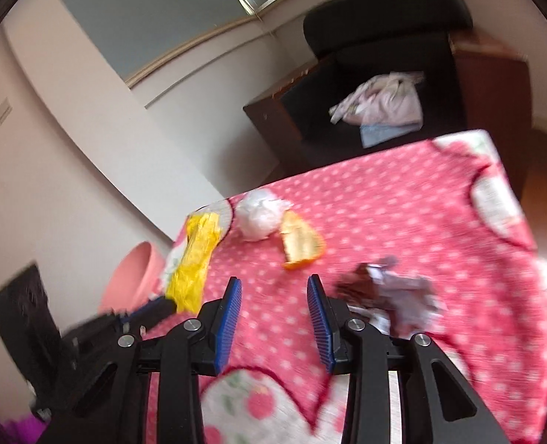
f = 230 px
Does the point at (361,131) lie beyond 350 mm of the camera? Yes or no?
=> Yes
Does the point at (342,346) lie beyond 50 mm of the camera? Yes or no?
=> Yes
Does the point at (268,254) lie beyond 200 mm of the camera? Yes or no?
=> Yes
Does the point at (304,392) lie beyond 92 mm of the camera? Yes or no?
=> Yes
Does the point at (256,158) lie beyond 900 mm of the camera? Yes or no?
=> Yes
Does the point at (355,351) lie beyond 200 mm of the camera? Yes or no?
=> No
